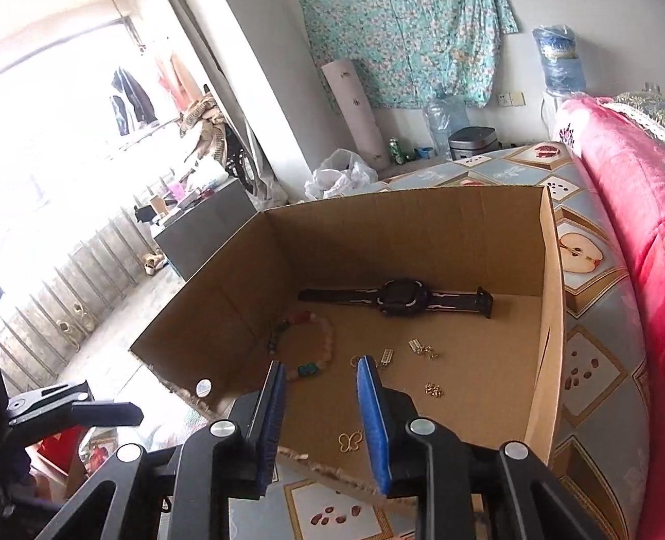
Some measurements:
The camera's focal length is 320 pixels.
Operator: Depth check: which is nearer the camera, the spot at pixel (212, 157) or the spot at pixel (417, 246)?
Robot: the spot at pixel (417, 246)
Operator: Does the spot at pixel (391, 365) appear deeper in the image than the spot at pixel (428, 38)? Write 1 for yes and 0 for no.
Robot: 0
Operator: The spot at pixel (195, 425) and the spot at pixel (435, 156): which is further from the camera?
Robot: the spot at pixel (435, 156)
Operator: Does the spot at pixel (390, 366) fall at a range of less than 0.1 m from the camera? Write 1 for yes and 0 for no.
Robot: 0
